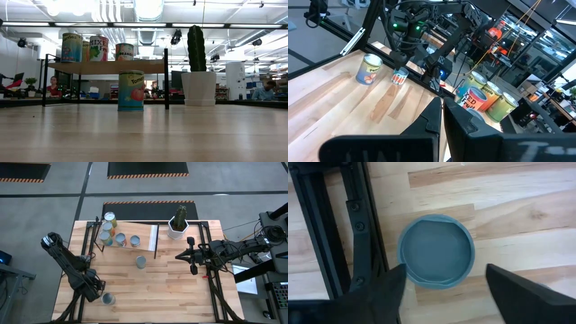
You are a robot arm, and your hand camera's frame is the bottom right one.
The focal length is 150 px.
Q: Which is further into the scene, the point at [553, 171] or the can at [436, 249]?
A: The point at [553, 171]
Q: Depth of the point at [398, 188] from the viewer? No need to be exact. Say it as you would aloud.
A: Seven inches
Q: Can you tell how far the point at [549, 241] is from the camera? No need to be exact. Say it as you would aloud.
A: Seven inches
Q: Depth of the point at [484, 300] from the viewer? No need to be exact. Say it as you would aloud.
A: Eight inches
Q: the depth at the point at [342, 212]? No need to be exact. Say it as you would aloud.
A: Seven inches
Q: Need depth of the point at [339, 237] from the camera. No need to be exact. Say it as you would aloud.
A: Seven inches
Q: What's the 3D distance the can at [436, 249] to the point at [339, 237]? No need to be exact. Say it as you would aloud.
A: Five inches
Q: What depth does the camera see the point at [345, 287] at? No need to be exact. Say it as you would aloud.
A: Seven inches
